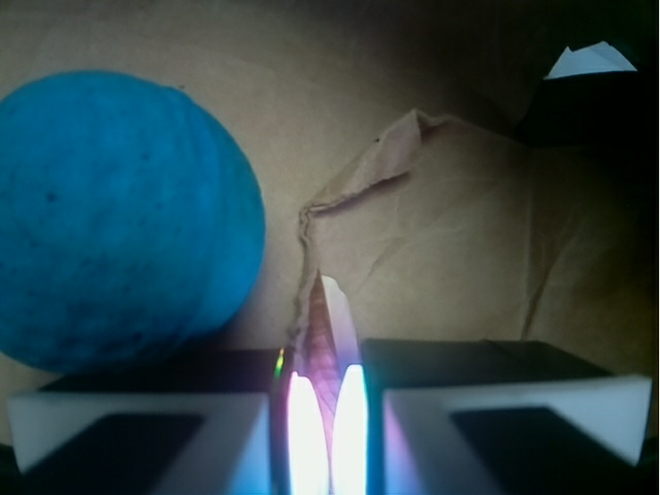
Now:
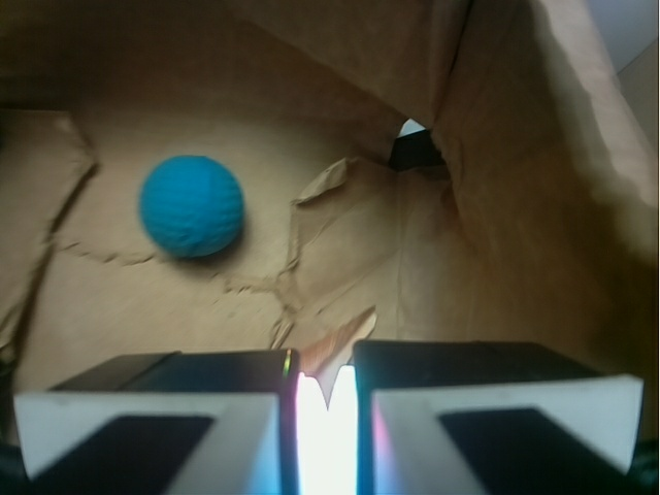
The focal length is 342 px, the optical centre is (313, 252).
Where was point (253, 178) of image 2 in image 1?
[240, 128]
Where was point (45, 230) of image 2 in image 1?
out of view
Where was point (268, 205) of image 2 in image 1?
[271, 193]
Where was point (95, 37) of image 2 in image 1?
out of view
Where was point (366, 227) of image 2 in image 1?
[467, 257]
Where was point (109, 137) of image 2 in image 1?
out of view
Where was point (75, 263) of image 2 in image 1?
out of view
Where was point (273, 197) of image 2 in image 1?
[284, 175]
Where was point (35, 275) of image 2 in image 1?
out of view
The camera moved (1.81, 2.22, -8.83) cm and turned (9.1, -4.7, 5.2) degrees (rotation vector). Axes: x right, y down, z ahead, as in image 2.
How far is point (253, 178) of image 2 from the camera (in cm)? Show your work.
In image 1: (240, 128)
Lens distortion: small
Corrected for the turn = (240, 128) rotated by (-9.1, 4.7, -5.2) degrees = (263, 193)
Parallax in y = 193 − 178 = 15 px
Pixels from centre = 193 − 252 = -59 px
Depth = (focal length × move down − pixels from centre × move ahead) / parallax = (342 × 2.22 − (-59) × (-8.83)) / 15 = (759.24 − 520.97) / 15 = 238.27 / 15 = 15.9 cm
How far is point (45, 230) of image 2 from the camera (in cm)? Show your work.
In image 1: out of view, so can't triangulate
Depth by eye ≈ 14.0 cm
